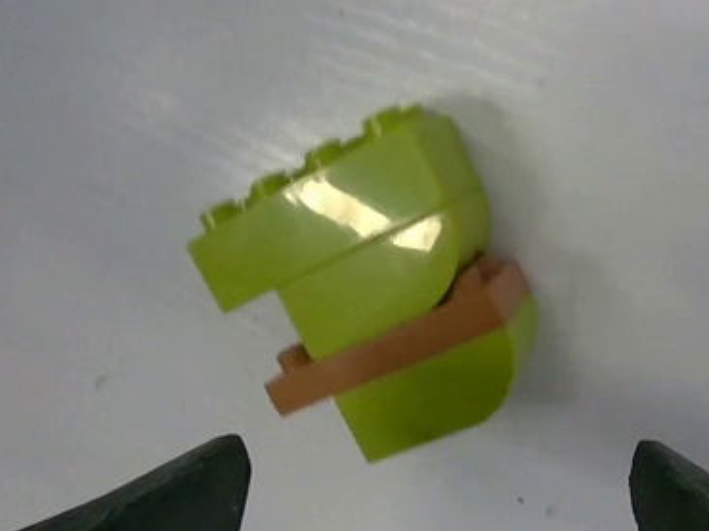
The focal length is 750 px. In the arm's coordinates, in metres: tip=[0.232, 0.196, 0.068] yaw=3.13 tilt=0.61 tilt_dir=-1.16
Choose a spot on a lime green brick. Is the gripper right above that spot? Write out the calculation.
Lime green brick: pixel (360, 190)
Going straight down, the gripper lands at: (468, 411)
Gap right in the picture ≈ -0.023 m
Gap up in the picture ≈ 0.049 m
Picture right, in the arm's axes = (cos(yaw), sin(yaw)) = (cos(3.13), sin(3.13)) = (-1.000, 0.012)
Picture up, in the arm's axes = (-sin(yaw), cos(yaw)) = (-0.012, -1.000)
Move = gap right · picture right + gap up · picture up = -0.023 · (-1.000, 0.012) + 0.049 · (-0.012, -1.000) = (0.022, -0.049) m
Target = tip + move = (0.232, 0.196) + (0.022, -0.049) = (0.254, 0.147) m
Distance to move = √(0.022² + (-0.049)²) = 0.054 m
Lined up (within 0.02 m)? 0.054 ≥ 0.02, so no
